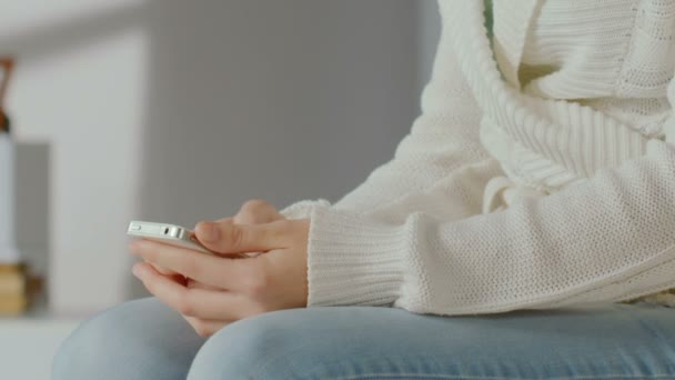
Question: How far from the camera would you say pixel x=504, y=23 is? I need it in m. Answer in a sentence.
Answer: It's roughly 1.80 m from the lens.

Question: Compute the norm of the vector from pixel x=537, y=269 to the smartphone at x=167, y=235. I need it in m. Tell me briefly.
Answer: Just about 0.35 m.

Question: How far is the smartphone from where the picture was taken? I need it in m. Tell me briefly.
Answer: Somewhere near 1.55 m.

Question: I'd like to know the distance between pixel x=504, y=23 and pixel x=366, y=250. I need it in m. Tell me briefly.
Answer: Around 0.40 m, point to point.

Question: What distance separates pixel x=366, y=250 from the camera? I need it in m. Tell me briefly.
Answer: 1.51 m, roughly.

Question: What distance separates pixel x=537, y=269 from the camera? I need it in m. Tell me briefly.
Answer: 1.49 m or so.

